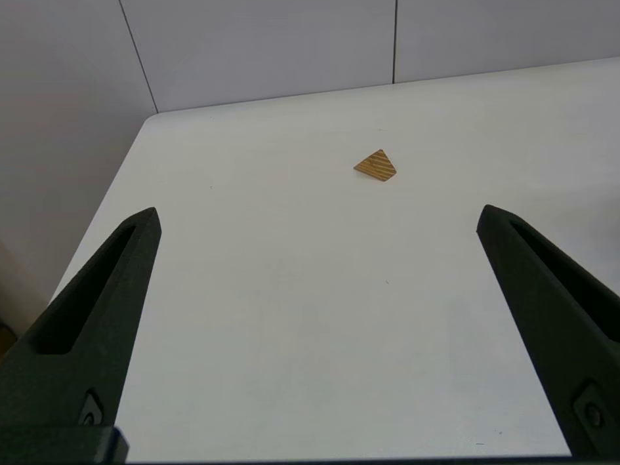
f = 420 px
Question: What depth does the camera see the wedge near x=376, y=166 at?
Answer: 52.0 centimeters

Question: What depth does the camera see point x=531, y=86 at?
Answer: 65.7 centimeters

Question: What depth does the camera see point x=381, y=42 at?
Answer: 67.0 centimeters

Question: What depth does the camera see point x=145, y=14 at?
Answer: 61.6 centimeters

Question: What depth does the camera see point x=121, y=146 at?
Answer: 75.7 centimeters

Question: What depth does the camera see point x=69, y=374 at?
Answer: 6.5 centimeters

